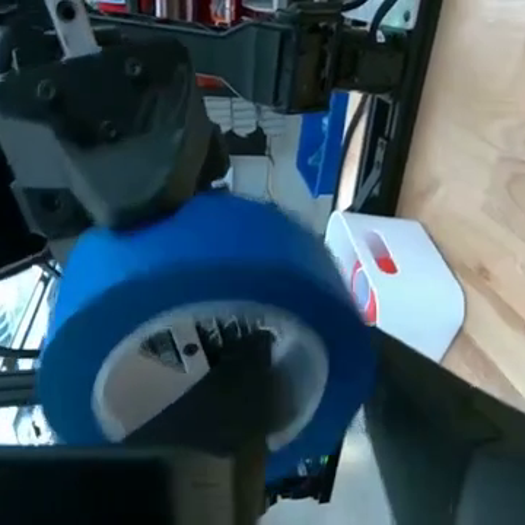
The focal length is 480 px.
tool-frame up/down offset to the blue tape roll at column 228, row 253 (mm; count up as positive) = +30
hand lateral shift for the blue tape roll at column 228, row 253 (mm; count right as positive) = -17
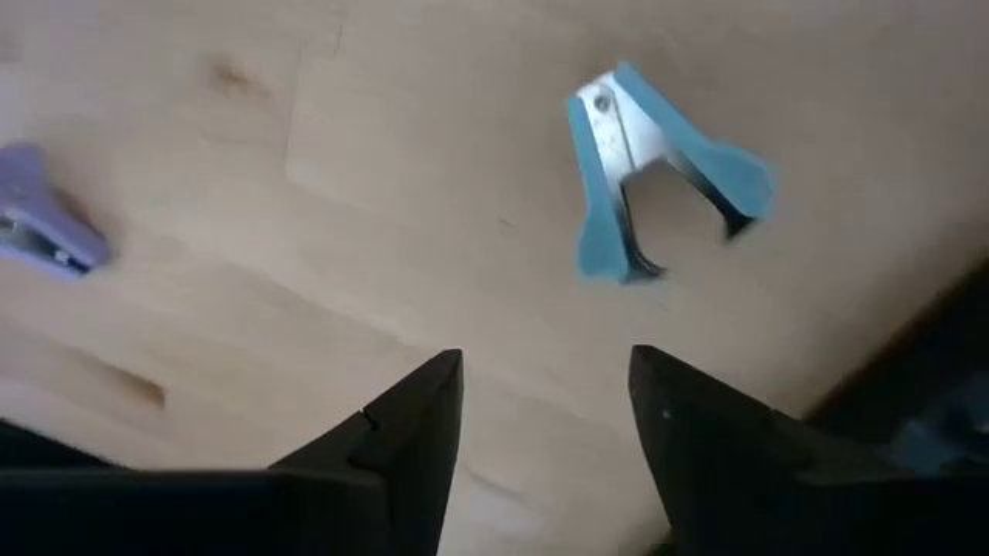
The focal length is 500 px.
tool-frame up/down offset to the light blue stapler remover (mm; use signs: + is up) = +47
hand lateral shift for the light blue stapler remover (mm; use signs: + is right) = +22
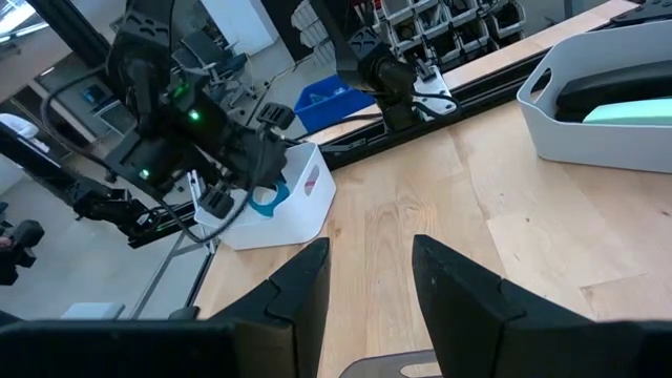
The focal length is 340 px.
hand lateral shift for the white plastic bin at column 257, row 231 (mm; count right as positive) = -125
